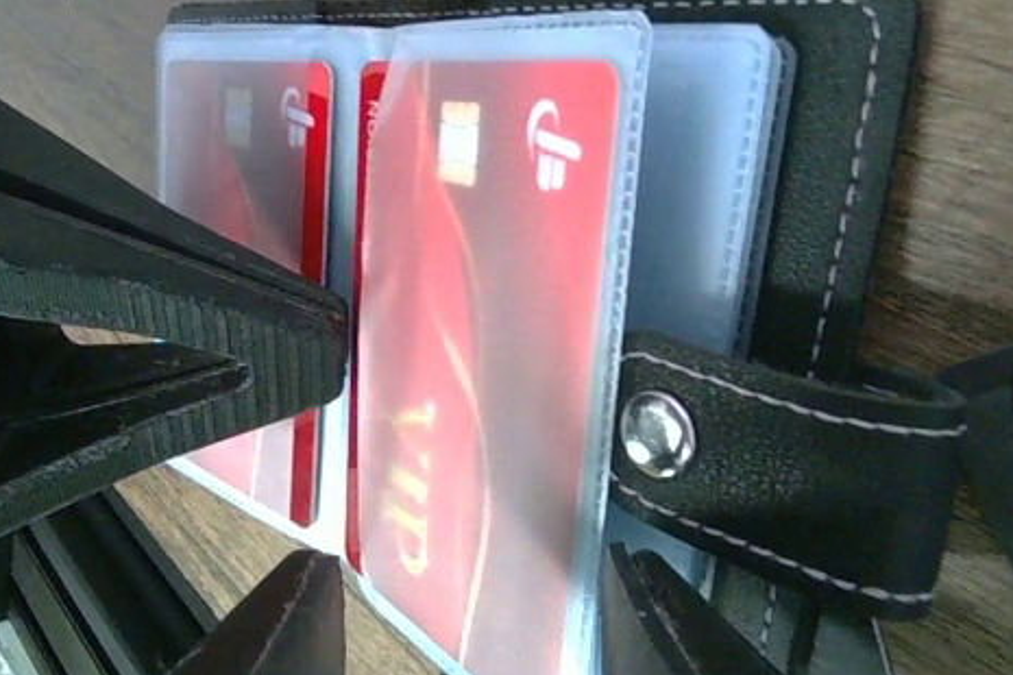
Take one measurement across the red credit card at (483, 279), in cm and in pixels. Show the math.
Real size ≈ 8.4 cm
Edges: (466, 670), (493, 61)
Size in the image = √((493 - 466)² + (670 - 61)²) = 610 px
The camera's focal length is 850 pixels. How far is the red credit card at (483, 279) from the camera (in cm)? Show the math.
Depth = focal length × real size / size in the image = 850 × 8.4 / 610 = 11.7 cm
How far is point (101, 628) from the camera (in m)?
0.251
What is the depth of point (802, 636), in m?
0.102
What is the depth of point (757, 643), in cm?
10.7
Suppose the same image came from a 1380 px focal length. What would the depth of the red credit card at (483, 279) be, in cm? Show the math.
Depth = focal length × real size / size in the image = 1380 × 8.4 / 610 = 19.0 cm
